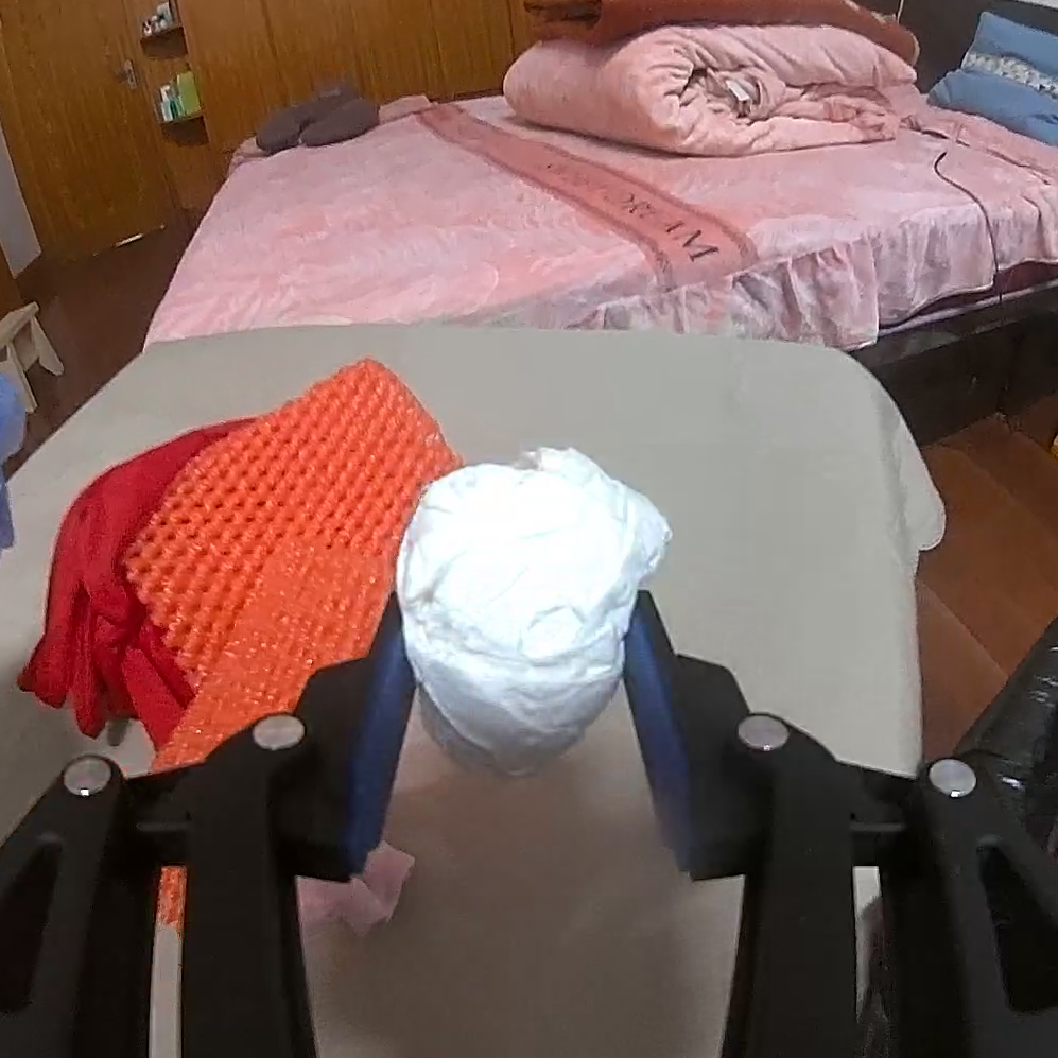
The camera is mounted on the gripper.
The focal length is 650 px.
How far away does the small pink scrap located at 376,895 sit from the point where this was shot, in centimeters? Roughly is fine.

16 centimeters

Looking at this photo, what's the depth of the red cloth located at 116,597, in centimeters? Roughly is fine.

20 centimeters

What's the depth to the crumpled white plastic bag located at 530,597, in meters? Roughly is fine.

0.10 meters

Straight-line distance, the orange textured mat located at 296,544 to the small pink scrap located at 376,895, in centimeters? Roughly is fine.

13 centimeters

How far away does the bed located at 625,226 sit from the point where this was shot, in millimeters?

752 millimeters

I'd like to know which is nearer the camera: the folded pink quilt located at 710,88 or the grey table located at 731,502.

The grey table

